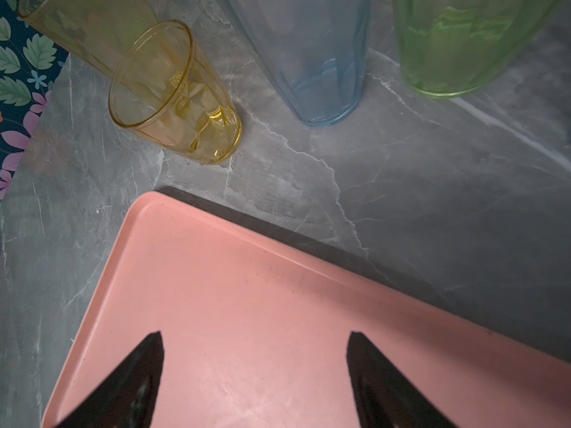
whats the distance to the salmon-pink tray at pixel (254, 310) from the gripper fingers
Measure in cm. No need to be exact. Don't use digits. Ten centimetres
